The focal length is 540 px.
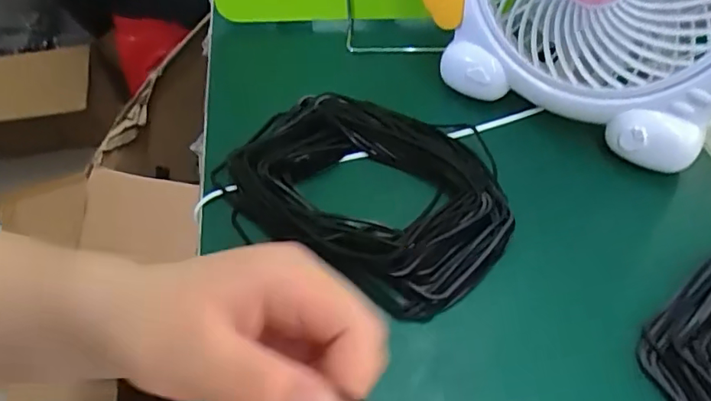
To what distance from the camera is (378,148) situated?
0.441m

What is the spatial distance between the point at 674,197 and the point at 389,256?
214 mm

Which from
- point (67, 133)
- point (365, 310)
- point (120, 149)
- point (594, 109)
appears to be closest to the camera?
point (365, 310)

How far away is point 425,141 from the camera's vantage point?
425 mm

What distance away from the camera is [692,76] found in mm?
352

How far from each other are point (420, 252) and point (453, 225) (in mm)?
32

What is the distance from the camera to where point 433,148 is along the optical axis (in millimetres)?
419

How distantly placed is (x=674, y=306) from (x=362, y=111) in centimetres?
26.2

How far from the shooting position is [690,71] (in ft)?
1.150

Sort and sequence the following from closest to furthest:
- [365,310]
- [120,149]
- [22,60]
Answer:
1. [365,310]
2. [120,149]
3. [22,60]

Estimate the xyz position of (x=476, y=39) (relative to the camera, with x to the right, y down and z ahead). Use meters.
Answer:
(0.097, -0.129, 0.437)

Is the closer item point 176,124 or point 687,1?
point 687,1

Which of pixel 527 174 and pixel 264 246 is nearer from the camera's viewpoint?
pixel 264 246

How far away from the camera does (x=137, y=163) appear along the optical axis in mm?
788

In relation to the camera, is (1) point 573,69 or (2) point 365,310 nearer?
(2) point 365,310

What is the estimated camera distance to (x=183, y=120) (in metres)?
1.018

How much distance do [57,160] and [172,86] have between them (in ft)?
3.178

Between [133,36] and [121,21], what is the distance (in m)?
0.049

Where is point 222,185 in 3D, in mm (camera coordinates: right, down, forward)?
(-107, -12, 435)

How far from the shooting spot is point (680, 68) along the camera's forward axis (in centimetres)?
35.3

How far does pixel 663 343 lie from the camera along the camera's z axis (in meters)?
0.321

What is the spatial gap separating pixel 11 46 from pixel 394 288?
159.4cm

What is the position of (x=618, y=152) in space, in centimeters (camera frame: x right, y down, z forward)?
(19.7, -3.6, 40.7)
